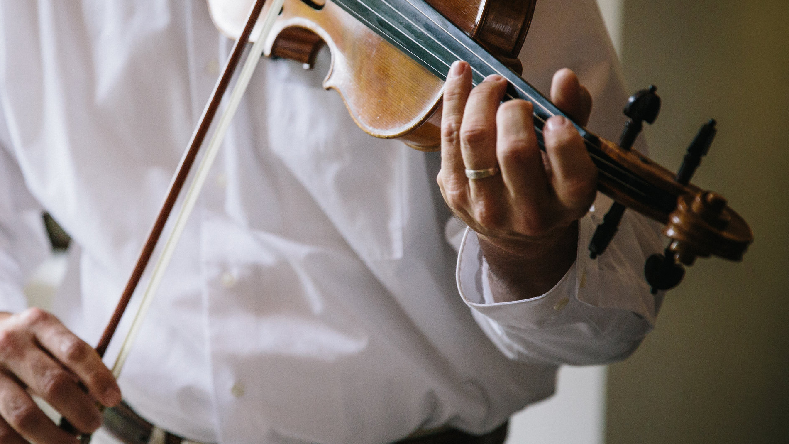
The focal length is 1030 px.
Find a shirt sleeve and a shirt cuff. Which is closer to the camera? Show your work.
Shirt sleeve: pixel (551, 45), depth ≈ 79.3 cm
Shirt cuff: pixel (569, 306), depth ≈ 71.5 cm
Comparison: 71.5 < 79.3
Closer to the camera: shirt cuff
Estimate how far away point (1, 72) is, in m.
1.03
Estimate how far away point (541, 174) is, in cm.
59.3
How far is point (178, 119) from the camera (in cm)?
97.0
